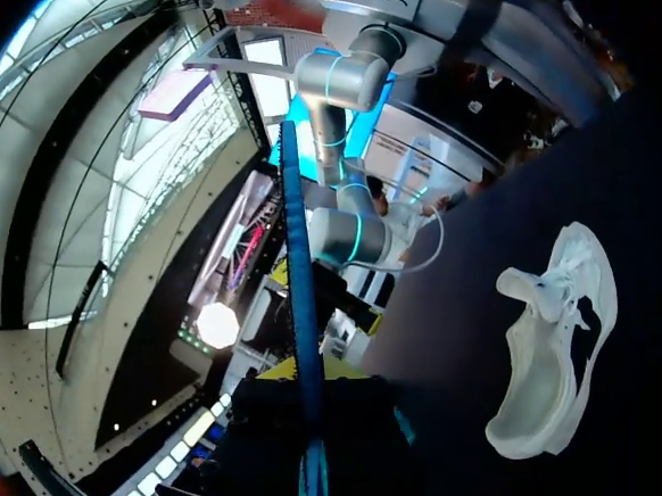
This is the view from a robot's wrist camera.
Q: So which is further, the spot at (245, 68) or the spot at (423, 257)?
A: The spot at (245, 68).
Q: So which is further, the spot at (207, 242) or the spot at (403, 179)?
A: The spot at (207, 242).
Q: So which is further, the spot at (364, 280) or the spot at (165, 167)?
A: The spot at (165, 167).
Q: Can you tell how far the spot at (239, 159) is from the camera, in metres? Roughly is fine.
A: 5.8 m.
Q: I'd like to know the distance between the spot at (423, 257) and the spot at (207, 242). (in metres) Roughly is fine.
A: 6.3 m.
